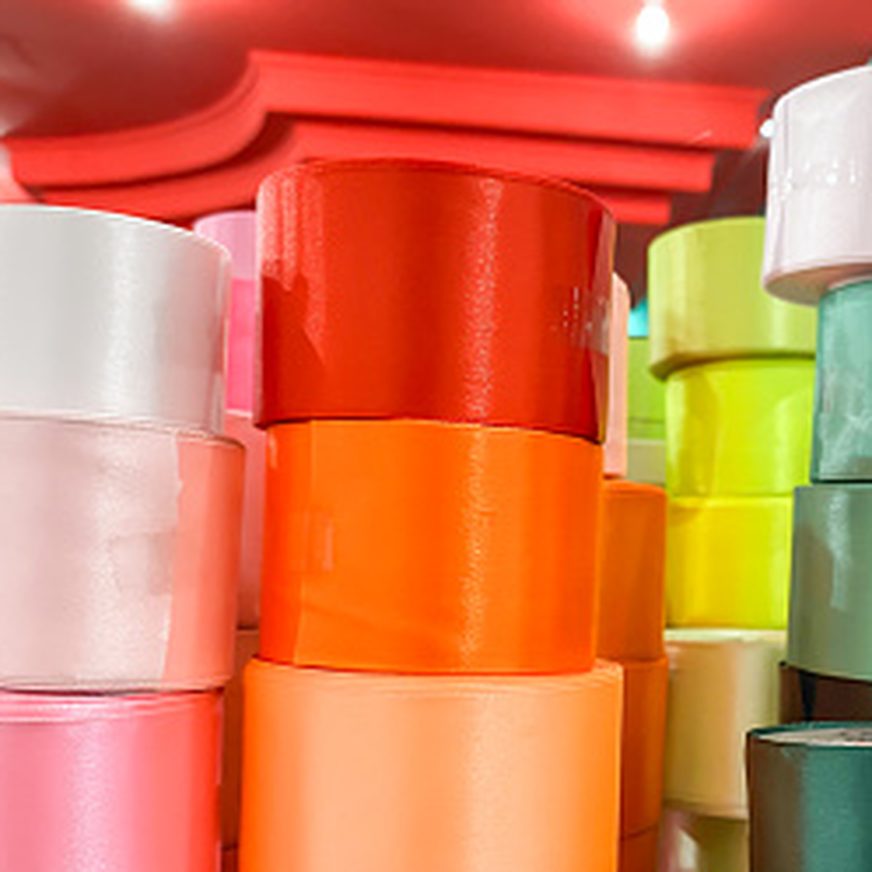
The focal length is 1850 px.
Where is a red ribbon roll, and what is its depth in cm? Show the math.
Position in the image: (432, 295)
Edge pixels: (260, 274), (607, 316)
Size in the image = √((607 − 260)² + (316 − 274)²) = 350 px
Physical size ≈ 7.3 cm
Distance from the camera = focal length × physical size ÷ size in the image = 1850 × 7.3 ÷ 350 = 38.6 cm
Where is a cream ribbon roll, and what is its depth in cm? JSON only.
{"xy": [68, 555], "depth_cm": 37.5}
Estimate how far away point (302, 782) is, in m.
0.39
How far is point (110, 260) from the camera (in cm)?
37.8
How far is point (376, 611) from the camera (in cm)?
38.6
